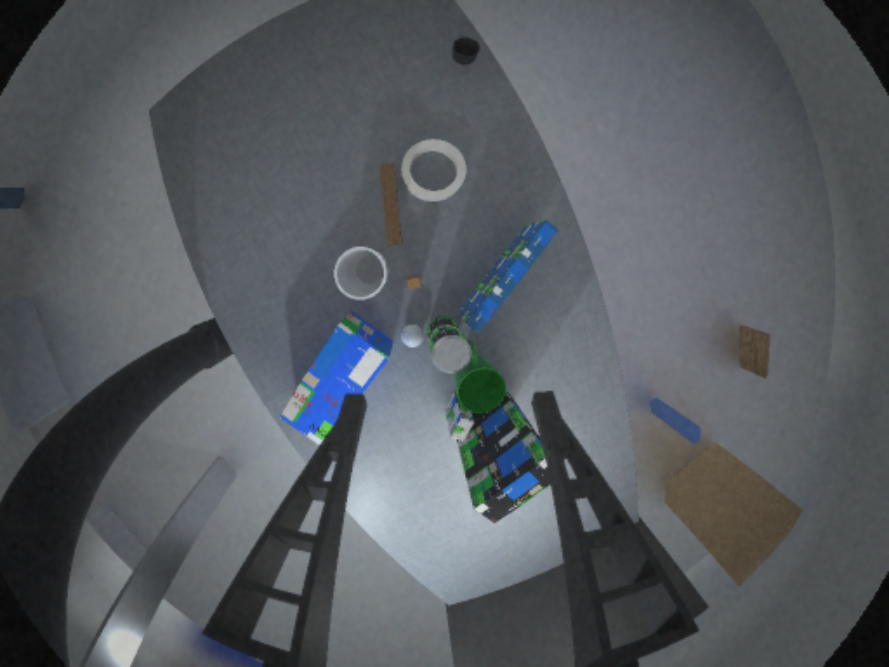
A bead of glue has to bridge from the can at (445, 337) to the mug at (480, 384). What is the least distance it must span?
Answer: 11 millimeters
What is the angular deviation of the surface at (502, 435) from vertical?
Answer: 0 deg
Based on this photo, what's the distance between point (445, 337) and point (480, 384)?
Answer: 196 millimeters
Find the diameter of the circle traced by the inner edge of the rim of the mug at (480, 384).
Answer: 76 millimeters
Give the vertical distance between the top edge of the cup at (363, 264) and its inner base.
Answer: 97 millimeters
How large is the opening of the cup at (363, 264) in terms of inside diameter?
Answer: 64 millimeters
